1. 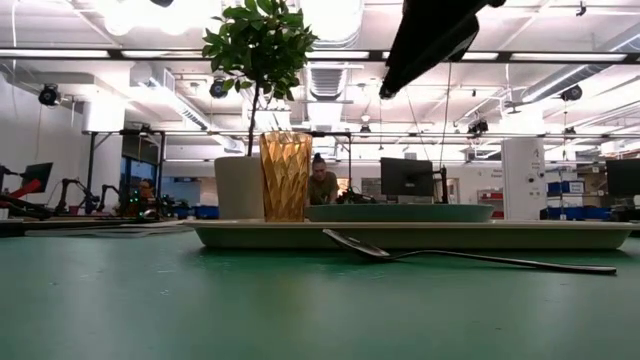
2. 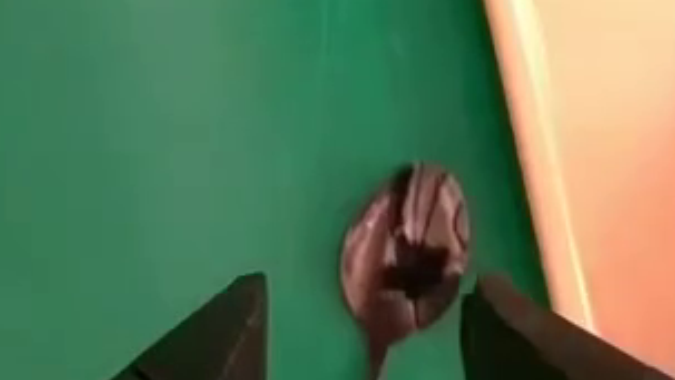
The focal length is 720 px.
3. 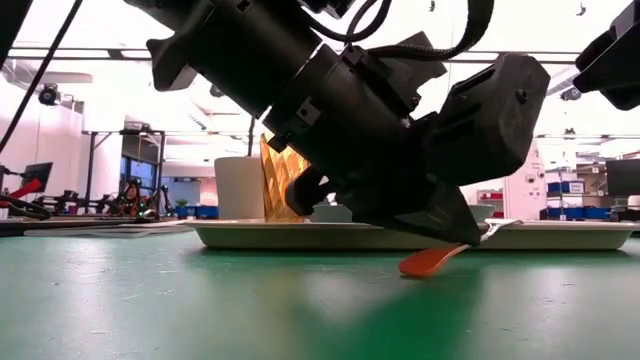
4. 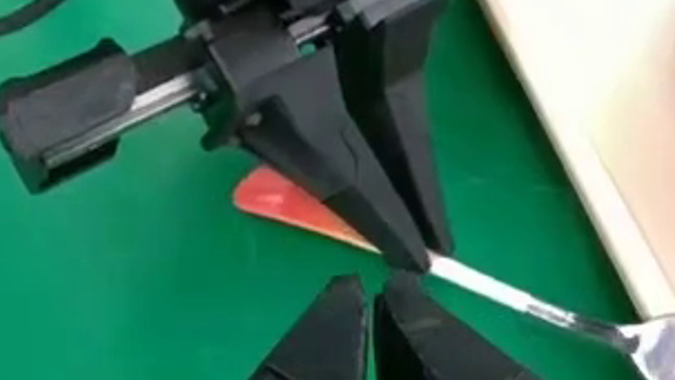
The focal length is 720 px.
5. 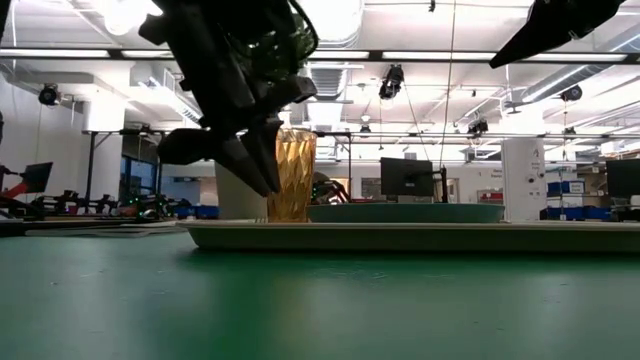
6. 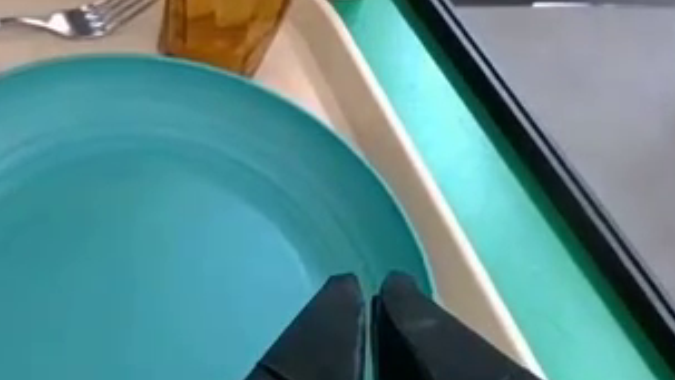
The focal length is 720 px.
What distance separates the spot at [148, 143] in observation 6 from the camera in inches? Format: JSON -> {"value_in": 14.3}
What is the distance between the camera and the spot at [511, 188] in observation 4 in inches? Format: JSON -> {"value_in": 9.9}
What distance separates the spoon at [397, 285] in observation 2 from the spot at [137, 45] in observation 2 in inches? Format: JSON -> {"value_in": 4.4}
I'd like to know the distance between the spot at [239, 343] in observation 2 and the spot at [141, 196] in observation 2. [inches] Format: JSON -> {"value_in": 5.9}
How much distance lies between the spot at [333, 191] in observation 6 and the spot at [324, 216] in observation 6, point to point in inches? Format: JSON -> {"value_in": 0.6}
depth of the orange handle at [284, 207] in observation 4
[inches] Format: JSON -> {"value_in": 9.5}
